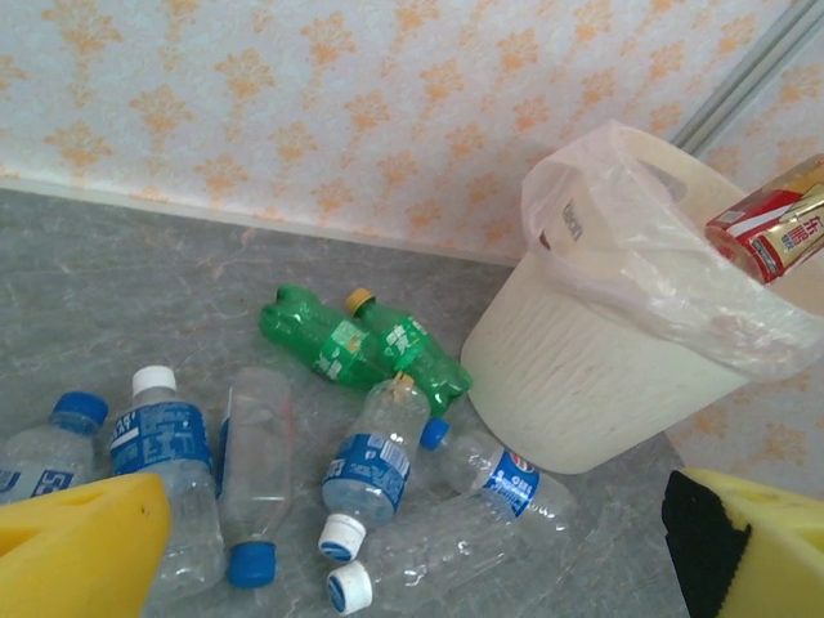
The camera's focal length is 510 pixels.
Which sideways direction, as seen in the image, moves the gripper away from the bin at (581, 386)?
Left
From the viewpoint of the camera, is the green bottles at (361, 341) to the right or left of the bin at (581, 386)?
Left
Would 10 inches of travel straight ahead put the fingertips further forward than the green bottles at (361, 341)?
Nope
